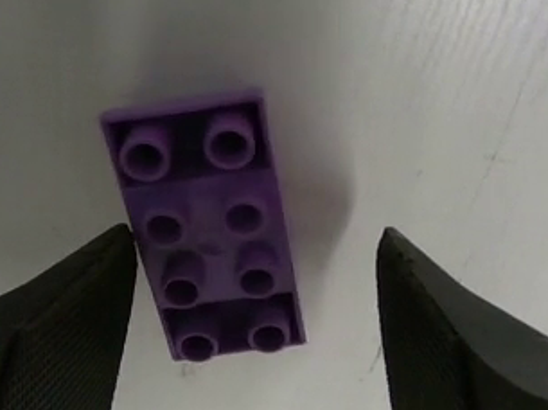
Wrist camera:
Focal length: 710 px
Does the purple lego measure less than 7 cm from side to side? Yes.
